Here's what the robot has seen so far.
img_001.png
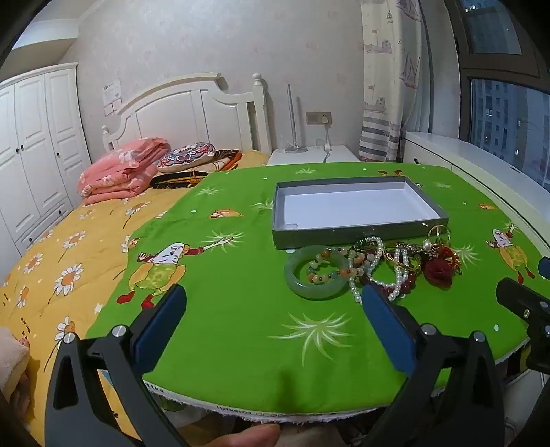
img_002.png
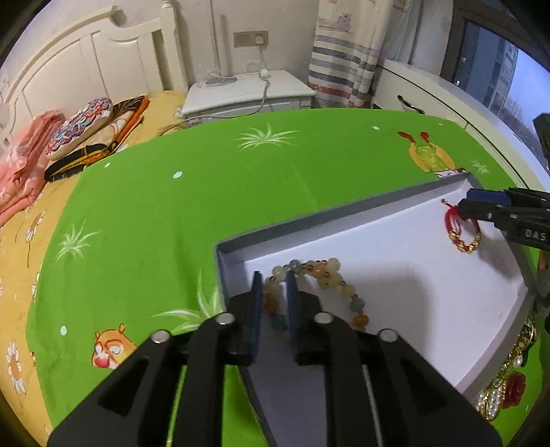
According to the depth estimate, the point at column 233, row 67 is 86.4 cm from the camera.
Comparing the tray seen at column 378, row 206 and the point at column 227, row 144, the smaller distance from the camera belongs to the tray seen at column 378, row 206.
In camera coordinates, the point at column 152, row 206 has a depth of 18.3 cm.
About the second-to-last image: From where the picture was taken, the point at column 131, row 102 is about 123.7 cm away.
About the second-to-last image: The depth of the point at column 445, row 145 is 58.3 cm.
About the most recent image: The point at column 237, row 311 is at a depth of 9.1 cm.
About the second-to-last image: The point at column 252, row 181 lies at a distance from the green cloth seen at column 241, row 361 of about 44.1 cm.
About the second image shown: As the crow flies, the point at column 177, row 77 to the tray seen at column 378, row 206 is 112.0 cm.
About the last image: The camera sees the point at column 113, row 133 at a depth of 56.6 cm.
